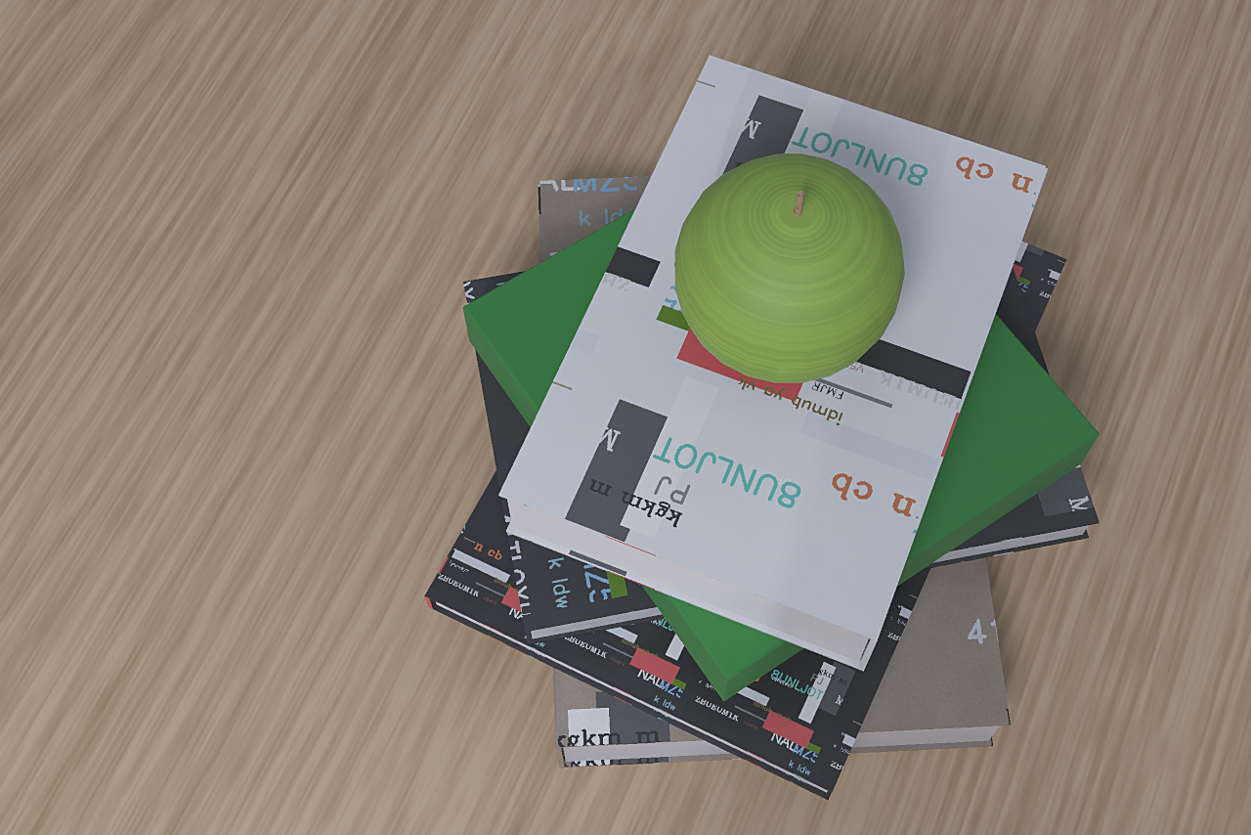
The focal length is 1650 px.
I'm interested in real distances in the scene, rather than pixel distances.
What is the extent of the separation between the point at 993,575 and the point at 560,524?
19.8 centimetres

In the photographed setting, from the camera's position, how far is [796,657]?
57.9 cm

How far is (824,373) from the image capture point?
0.510 m

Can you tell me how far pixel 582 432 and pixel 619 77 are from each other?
0.855ft

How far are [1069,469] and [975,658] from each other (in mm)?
75

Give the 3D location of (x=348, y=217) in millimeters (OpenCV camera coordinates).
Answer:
(-119, -86, 709)

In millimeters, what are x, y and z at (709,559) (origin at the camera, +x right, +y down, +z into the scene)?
(26, 44, 513)

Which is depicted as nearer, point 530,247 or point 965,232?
point 965,232

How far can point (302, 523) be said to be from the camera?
65.0cm

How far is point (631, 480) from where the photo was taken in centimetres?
52.4

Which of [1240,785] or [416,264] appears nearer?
[1240,785]

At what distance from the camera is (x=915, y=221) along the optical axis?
0.564m

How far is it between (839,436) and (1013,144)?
25.1cm

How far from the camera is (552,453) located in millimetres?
528

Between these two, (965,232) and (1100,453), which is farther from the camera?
(1100,453)

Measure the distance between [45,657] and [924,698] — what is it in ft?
1.082

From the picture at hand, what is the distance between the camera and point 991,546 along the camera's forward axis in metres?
0.588

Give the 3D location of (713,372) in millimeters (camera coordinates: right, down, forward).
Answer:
(29, -15, 540)

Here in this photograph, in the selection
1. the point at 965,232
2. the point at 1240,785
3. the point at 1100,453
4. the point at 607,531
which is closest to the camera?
the point at 607,531

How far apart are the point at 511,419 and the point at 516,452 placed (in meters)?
0.013

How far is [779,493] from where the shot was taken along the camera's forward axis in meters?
0.522

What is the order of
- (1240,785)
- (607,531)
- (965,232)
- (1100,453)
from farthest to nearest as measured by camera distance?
(1100,453) → (1240,785) → (965,232) → (607,531)

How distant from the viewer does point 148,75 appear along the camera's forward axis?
0.741 meters
